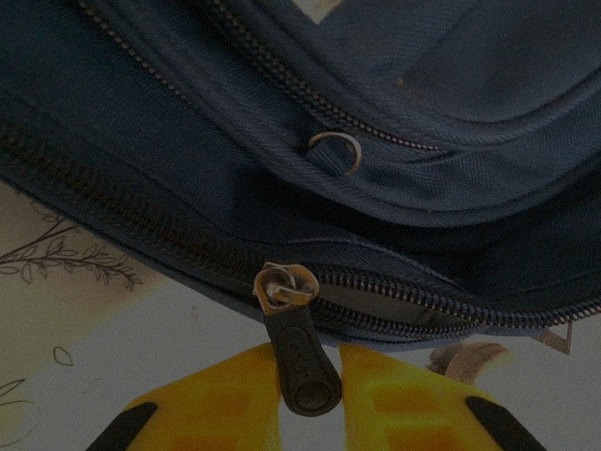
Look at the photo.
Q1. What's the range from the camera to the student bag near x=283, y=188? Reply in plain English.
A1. 11.3 centimetres or so.

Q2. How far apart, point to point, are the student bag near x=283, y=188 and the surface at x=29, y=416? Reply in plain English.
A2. Close to 9.0 centimetres.

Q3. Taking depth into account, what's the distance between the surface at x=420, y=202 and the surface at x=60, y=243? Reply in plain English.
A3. Roughly 10.3 centimetres in a straight line.

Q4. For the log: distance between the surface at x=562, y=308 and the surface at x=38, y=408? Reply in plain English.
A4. Looks like 14.5 centimetres.

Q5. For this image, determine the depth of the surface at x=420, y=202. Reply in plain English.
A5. The camera is 11.3 centimetres from the surface at x=420, y=202.

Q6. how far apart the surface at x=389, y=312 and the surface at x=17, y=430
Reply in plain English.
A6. ~10.2 centimetres

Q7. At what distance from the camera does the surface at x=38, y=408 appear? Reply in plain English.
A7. Roughly 9.4 centimetres from the viewpoint.

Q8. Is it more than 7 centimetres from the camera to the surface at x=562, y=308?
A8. Yes

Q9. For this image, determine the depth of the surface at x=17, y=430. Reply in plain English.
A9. I'd estimate 9.1 centimetres.

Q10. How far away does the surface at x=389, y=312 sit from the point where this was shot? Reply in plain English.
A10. Estimated at 10.8 centimetres.

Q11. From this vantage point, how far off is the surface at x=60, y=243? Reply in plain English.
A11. 9.7 centimetres, roughly.

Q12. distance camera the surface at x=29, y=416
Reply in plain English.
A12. 9.3 centimetres or so.

